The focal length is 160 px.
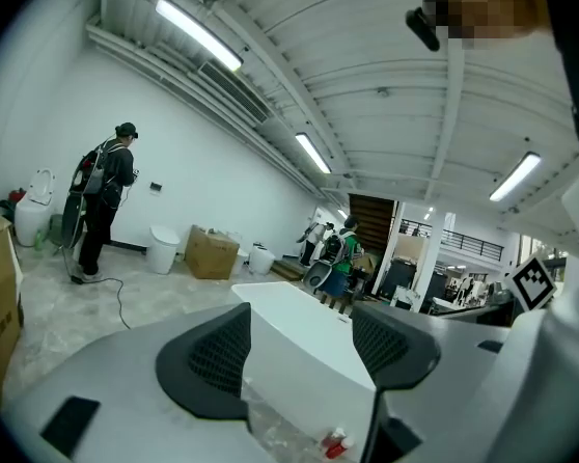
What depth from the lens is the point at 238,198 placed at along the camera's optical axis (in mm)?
3182

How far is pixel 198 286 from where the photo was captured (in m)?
1.960

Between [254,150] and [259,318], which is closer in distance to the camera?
[259,318]

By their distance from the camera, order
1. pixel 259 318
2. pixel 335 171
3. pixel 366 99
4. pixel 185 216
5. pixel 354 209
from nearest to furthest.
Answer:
pixel 259 318
pixel 366 99
pixel 185 216
pixel 335 171
pixel 354 209

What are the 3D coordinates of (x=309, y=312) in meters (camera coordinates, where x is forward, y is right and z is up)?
(1.148, 0.151, -0.644)

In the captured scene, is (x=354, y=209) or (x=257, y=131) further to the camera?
(x=354, y=209)

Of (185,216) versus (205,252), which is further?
(185,216)

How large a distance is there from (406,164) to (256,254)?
11.663 ft

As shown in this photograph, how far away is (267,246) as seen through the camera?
13.684 feet

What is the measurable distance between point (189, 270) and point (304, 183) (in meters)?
3.282

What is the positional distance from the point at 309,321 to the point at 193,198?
103.63 inches

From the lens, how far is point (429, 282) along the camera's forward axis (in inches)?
90.88

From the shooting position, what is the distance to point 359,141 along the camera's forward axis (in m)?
2.216

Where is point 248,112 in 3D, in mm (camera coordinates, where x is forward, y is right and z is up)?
(2066, -671, 1844)

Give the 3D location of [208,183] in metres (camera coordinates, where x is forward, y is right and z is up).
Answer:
(2.619, -1.481, 0.860)

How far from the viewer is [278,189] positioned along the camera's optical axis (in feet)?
13.024

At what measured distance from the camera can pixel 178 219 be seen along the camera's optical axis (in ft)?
7.878

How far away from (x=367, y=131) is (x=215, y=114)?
100.24 inches

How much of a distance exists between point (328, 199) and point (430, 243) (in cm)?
336.6

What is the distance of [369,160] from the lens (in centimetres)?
259.5

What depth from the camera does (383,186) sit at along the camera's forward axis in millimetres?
3245

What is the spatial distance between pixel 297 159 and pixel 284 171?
45.1cm

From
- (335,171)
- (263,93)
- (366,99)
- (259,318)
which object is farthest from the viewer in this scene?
(335,171)
